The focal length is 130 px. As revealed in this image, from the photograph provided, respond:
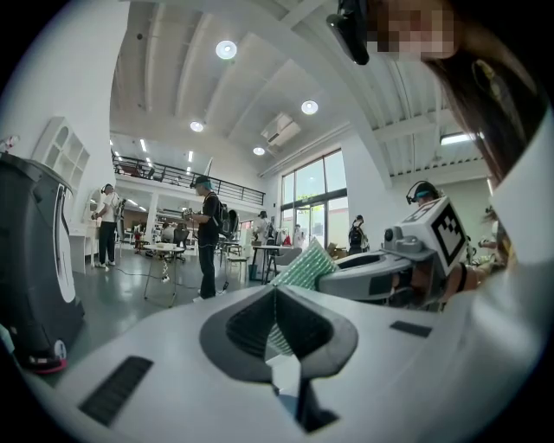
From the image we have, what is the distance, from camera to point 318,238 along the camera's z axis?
14.700 feet

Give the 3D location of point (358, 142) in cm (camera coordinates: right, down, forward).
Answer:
(265.6, -247.0, 325.5)

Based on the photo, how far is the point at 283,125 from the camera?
416.7cm

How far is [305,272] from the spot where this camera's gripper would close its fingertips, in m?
0.04

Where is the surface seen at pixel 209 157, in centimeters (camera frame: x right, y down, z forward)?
(-295.2, -291.6, 525.9)

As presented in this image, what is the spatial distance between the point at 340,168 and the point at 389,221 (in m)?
2.43

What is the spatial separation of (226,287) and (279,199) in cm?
481.5

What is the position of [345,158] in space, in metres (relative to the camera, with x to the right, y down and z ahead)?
(2.310, -2.007, 3.609)

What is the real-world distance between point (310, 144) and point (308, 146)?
0.16m

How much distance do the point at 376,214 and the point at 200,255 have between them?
3.83m

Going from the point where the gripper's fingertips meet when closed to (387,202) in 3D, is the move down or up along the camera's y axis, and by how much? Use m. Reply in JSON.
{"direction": "up", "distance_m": 0.518}

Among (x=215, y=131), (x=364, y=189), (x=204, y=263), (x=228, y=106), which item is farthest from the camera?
(x=215, y=131)

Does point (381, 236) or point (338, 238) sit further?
point (338, 238)

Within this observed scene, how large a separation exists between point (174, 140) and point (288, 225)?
6.21 m

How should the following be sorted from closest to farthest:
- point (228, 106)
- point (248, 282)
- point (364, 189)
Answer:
1. point (248, 282)
2. point (364, 189)
3. point (228, 106)

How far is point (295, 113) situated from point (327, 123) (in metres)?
1.22

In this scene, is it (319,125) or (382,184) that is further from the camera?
(319,125)

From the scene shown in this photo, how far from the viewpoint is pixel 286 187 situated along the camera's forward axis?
6149mm

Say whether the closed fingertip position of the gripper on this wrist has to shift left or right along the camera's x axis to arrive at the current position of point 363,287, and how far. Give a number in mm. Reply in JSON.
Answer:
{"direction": "right", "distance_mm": 83}

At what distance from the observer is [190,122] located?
4278 mm

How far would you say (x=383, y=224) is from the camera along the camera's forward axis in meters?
2.68

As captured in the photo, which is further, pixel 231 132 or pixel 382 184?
pixel 231 132

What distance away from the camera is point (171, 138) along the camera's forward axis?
405.9 centimetres

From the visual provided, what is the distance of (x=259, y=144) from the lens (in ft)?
18.69

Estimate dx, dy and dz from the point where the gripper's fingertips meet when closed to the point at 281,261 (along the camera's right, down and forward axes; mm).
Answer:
(105, 505, 1632)

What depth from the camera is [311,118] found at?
3989 millimetres

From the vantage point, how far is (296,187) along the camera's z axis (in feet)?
18.63
